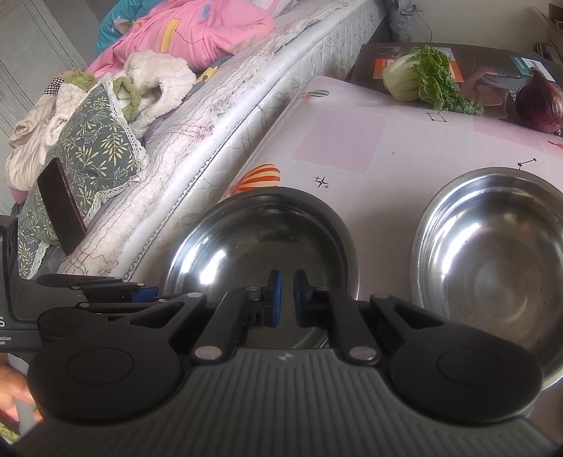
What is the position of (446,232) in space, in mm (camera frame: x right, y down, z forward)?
(119, 13, 168)

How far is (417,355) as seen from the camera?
2.01 inches

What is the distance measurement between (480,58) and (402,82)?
0.308 meters

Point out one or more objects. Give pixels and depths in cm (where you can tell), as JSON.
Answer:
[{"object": "phone", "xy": [61, 207], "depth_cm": 33.0}, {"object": "dark box", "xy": [492, 74]}]

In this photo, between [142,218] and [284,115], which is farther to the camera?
[284,115]

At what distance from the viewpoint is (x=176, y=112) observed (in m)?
0.449

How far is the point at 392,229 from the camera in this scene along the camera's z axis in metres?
0.218

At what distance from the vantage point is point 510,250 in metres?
0.157

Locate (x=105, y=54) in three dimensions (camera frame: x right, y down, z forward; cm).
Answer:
(-55.8, -49.8, 56.2)

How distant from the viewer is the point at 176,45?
48.0cm

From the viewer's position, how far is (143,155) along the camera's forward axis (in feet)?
1.175

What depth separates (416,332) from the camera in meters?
0.061

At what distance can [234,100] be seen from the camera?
41.8 centimetres

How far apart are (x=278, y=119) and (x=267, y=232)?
262mm

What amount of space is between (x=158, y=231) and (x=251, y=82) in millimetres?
309

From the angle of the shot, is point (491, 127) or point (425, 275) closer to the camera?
point (425, 275)

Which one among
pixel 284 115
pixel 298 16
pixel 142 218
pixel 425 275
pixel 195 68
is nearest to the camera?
pixel 425 275

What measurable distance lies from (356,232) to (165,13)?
687 millimetres
